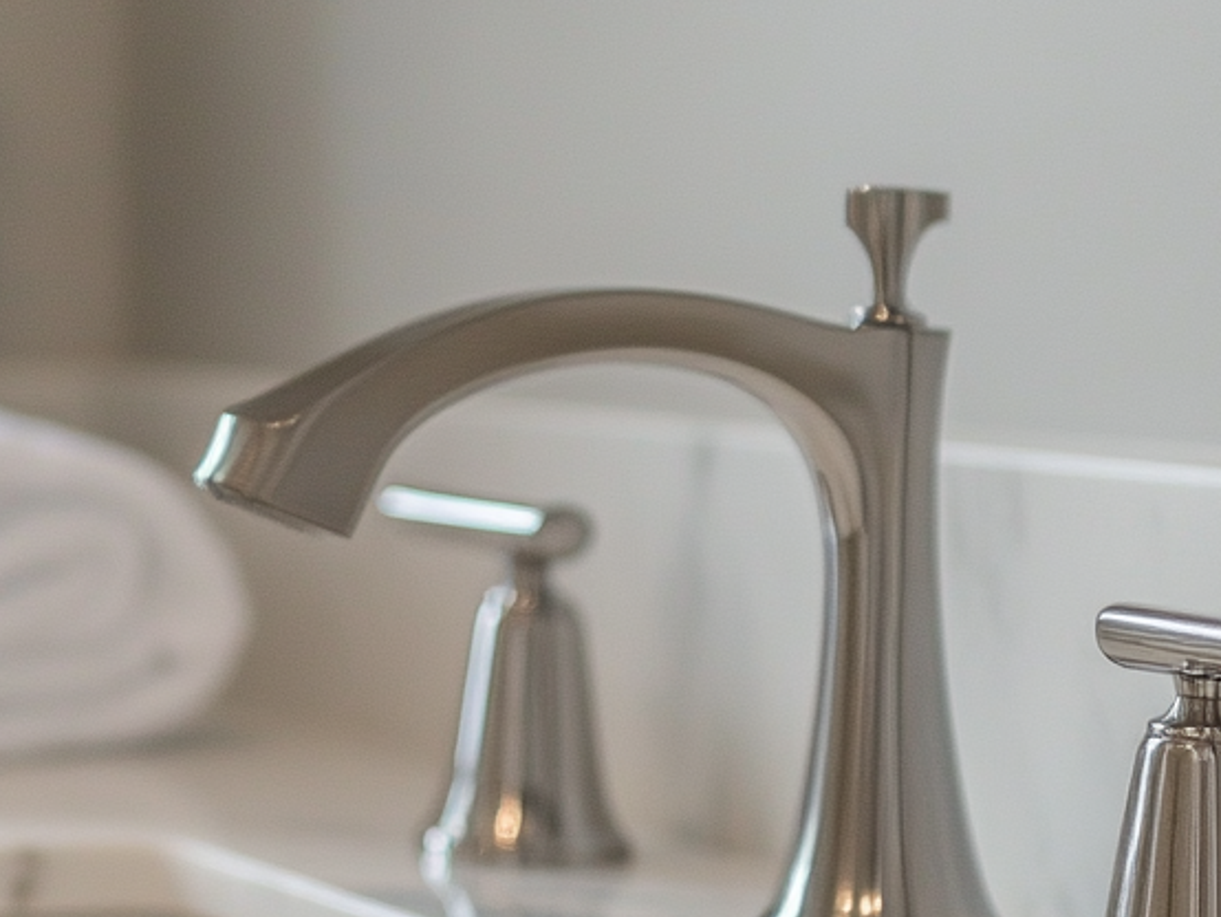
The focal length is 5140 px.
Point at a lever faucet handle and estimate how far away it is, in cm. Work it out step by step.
Location: (521, 699)
Edge pixels: (496, 499), (538, 867)
Size in pixels = √((538 − 496)² + (867 − 499)²) = 370 px
True size ≈ 8.1 cm
Distance = focal length × true size / size in pixels = 5140 × 8.1 / 370 = 112.5 cm
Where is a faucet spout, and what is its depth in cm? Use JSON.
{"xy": [873, 541], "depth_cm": 100.9}
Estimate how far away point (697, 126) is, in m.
1.186
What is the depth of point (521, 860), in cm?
112.3
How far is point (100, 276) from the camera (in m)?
1.506
